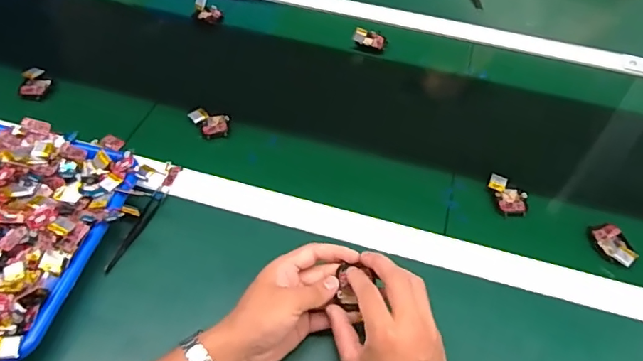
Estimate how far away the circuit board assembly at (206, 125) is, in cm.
65.6
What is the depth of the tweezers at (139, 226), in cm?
55.1
